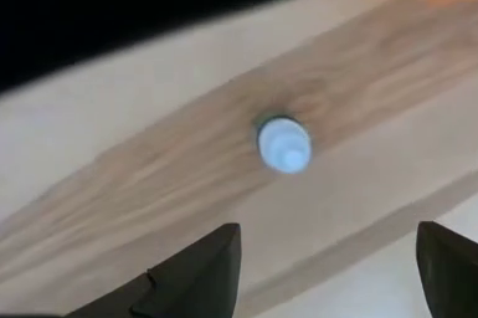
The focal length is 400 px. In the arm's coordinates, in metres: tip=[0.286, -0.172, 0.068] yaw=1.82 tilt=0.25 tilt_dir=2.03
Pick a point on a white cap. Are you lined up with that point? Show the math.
White cap: pixel (283, 138)
Going straight down, the gripper lands at: (277, 168)
Offset right in the image ≈ -0.005 m
Offset up in the image ≈ 0.021 m
Image right, in the arm's axes = (cos(yaw), sin(yaw)) = (cos(1.82), sin(1.82)) = (-0.247, 0.969)
Image up, in the arm's axes = (-sin(yaw), cos(yaw)) = (-0.969, -0.247)
Move = offset right · image right + offset up · image up = -0.005 · (-0.247, 0.969) + 0.021 · (-0.969, -0.247) = (-0.019, -0.010) m
New position = tip + move = (0.286, -0.172) + (-0.019, -0.010) = (0.267, -0.182) m
Length of the move = √((-0.019)² + (-0.010)²) = 0.021 m
Lined up (within 0.02 m)? 0.021 ≥ 0.02, so no
